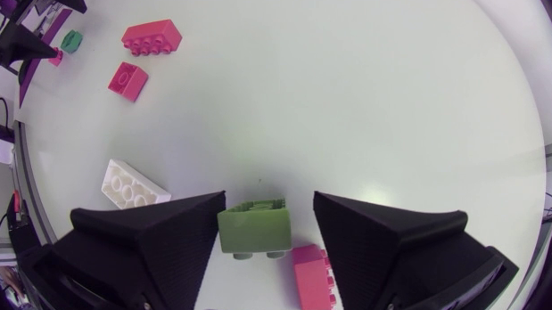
What depth does the camera see the lime green brick at pixel 253,230 at? I need it in centimetres. Number only.
8.2
How far back from the lens is pixel 372,180? I need it in centimetres. Number only.
14.4
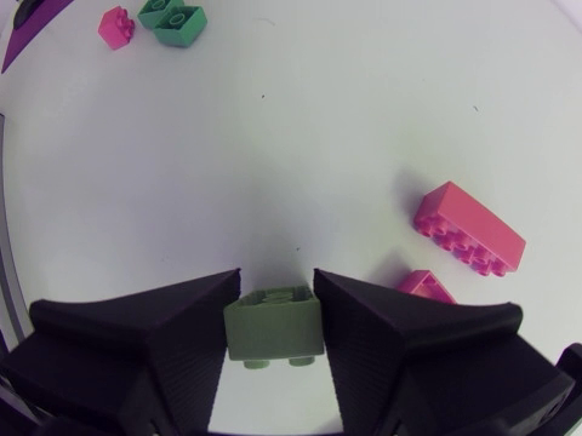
What depth does the camera see the olive brick at pixel 275,323 at? I need it in centimetres. Number only.
8.1
How far back from the lens is pixel 347,374? I need it in centimetres. Number only.
6.4
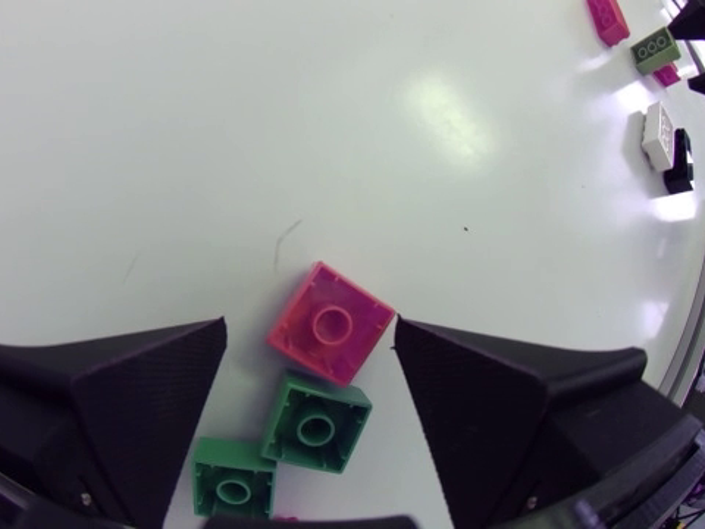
What depth does the camera see the white table at pixel 147,147 at? I need it in centimetres. Number only.
11.4
How far back from the lens is the small red square plastic brick at pixel 332,316? I need it in centimetres. Number only.
10.9
